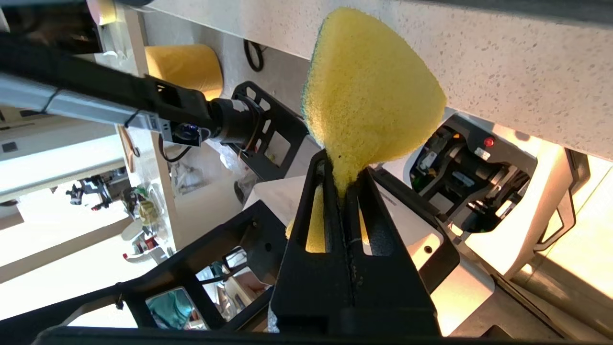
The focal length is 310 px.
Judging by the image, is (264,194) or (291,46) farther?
(291,46)

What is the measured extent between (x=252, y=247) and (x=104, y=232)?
13.285ft

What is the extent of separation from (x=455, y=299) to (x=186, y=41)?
2.790m

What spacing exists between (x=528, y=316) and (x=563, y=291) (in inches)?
40.46

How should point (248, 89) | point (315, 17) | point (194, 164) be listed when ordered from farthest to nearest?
point (194, 164) → point (248, 89) → point (315, 17)

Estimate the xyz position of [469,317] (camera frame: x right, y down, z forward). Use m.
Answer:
(0.223, 0.198, 0.421)

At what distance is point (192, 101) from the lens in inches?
20.34

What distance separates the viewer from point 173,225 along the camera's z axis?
1523 millimetres

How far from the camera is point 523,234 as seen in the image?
931 millimetres

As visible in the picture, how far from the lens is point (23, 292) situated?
2852 millimetres

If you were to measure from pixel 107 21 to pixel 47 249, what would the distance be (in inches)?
126.27

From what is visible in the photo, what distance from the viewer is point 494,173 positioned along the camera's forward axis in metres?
0.988

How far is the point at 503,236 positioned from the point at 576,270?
0.361m

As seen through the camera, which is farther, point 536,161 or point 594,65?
point 536,161

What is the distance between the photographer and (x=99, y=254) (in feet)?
11.000

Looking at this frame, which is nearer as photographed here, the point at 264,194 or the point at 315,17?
the point at 264,194

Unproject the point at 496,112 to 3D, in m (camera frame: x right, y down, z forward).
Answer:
(0.198, -0.065, 0.321)

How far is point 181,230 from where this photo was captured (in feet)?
5.263

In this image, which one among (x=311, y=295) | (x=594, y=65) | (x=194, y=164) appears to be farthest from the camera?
(x=194, y=164)

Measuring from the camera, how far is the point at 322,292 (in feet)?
0.257

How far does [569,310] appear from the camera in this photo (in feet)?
3.677

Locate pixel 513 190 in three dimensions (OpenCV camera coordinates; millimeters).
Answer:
(675, 54, 1005)

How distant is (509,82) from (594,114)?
7.3 cm
